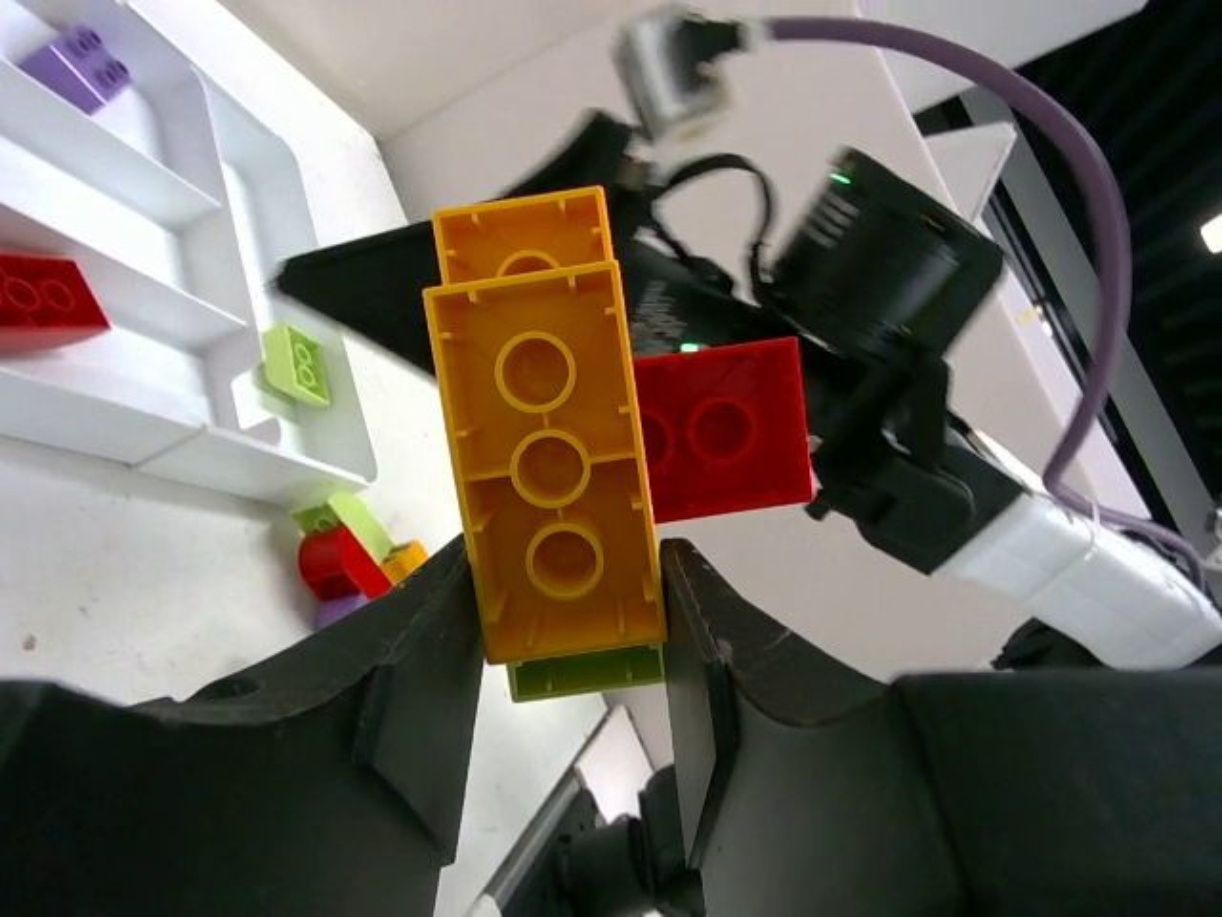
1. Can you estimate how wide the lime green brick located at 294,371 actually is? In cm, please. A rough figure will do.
Around 4 cm across.
